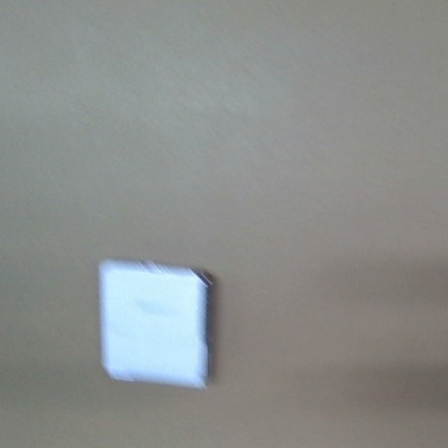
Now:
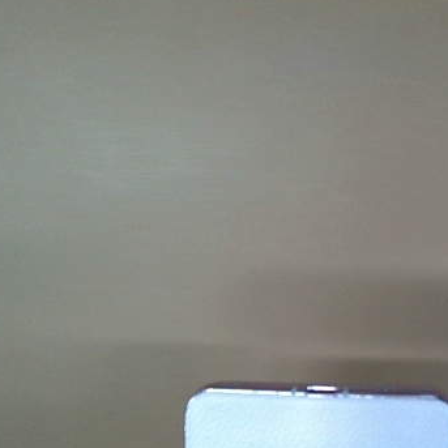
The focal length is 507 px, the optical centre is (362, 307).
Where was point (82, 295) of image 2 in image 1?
[275, 126]
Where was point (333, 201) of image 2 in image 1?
[433, 48]
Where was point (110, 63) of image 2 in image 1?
out of view
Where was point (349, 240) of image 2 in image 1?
[445, 74]
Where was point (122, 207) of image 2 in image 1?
[297, 64]
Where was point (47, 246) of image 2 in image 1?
[252, 94]
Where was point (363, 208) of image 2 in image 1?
out of view
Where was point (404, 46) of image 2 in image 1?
out of view
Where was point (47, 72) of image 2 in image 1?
out of view
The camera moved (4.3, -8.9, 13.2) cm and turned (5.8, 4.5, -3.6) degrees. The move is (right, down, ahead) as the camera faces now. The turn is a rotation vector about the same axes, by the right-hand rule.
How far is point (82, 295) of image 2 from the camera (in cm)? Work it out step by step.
Same point in image 1: (275, 126)
Lens distortion: small
With the camera's turn undone = (275, 126) rotated by (-5.8, -4.5, 3.6) degrees = (247, 174)
Parallax in x = 247 − 82 = 165 px
Pixels from centre = 247 − 362 = -115 px
Depth = (focal length × move right − pixels from centre × move ahead) ÷ parallax = (507 × 4.3 − (-115) × 13.2) ÷ 165 = (2180.1 − (-1518)) ÷ 165 = 3698.1 ÷ 165 = 22.4 cm
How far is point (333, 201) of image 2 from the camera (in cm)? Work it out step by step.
Same point in image 1: (433, 48)
Lens distortion: small
With the camera's turn undone = (433, 48) rotated by (-5.8, -4.5, 3.6) degrees = (404, 115)
Parallax in y = 115 − 201 = -86 px
Pixels from centre = 115 − 307 = -192 px
Depth = (focal length × move down − pixels from centre × move ahead) ÷ parallax = (507 × (-8.9) − (-192) × 13.2) ÷ (-86) = (-4512.3 − (-2534.4)) ÷ (-86) = -1977.9 ÷ (-86) = 23.0 cm
